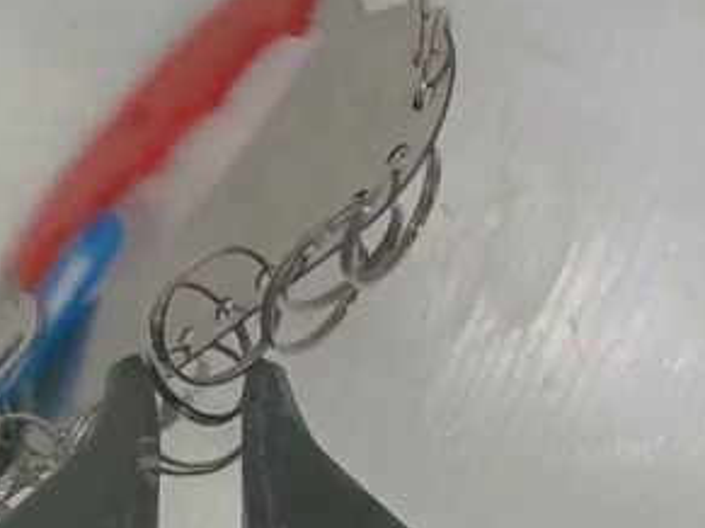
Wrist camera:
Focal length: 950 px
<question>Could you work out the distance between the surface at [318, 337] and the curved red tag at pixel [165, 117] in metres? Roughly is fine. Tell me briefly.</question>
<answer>That's roughly 0.07m.</answer>
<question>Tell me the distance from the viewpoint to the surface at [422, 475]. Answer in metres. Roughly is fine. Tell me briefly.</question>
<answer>Depth: 0.24m.</answer>
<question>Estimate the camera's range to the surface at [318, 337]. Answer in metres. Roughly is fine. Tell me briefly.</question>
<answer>Around 0.24m.</answer>
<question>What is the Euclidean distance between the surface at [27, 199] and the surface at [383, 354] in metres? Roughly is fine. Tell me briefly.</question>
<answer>The distance is about 0.10m.</answer>
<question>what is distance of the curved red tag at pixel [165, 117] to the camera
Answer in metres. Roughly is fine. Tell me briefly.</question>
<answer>The camera is 0.22m from the curved red tag at pixel [165, 117].</answer>
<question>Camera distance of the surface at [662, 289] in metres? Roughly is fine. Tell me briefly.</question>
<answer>It's about 0.24m away.</answer>
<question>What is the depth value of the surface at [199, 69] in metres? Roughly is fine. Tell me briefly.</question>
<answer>I'd say 0.22m.</answer>
